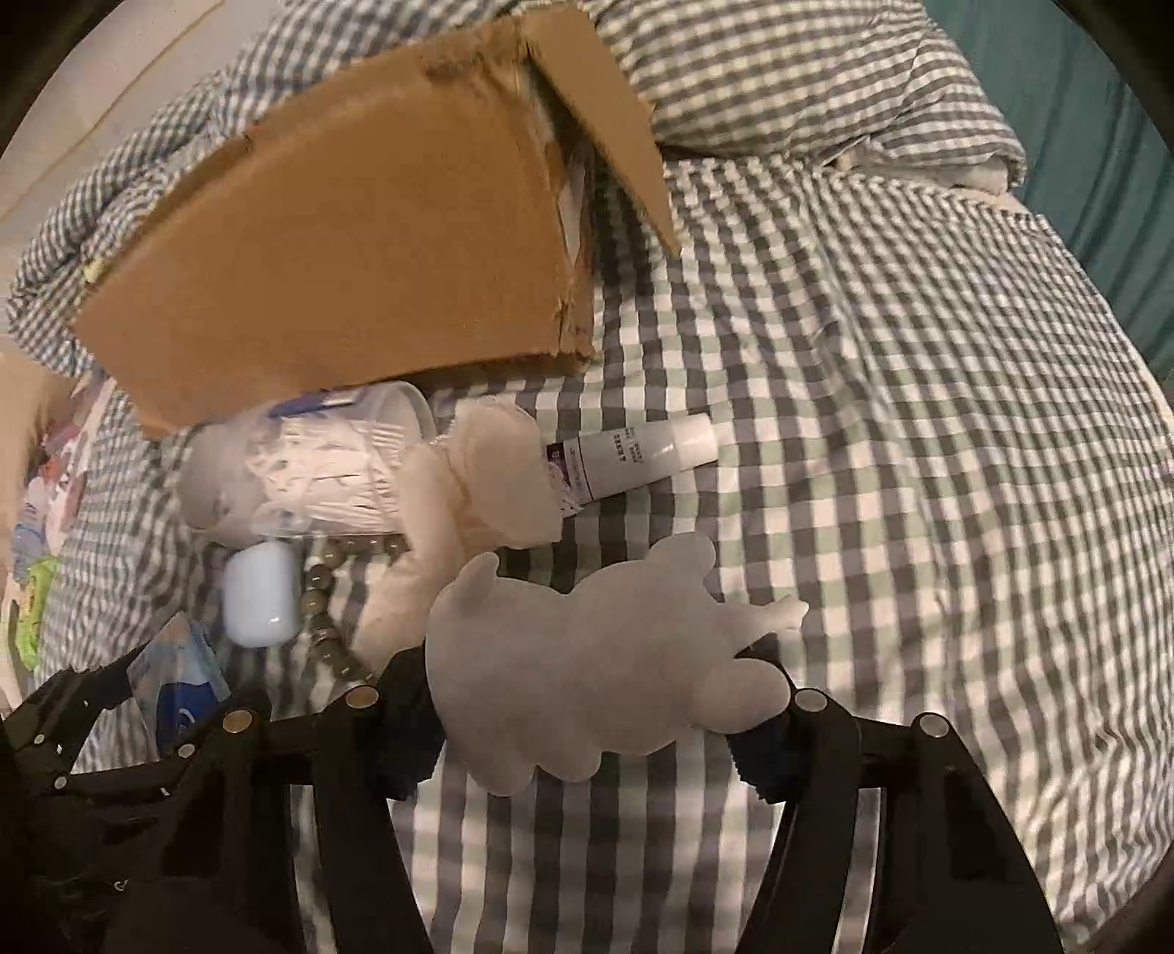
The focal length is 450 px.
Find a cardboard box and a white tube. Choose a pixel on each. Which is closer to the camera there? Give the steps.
Cardboard box: pixel (401, 223), depth: about 11.6 cm
White tube: pixel (613, 461), depth: about 16.6 cm
Compare the depths: 11.6 < 16.6
Closer: cardboard box
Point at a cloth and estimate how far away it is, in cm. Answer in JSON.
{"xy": [947, 439], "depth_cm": 15.0}
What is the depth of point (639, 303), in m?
0.20
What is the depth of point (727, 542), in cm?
15.0
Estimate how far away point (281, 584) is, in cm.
16.1
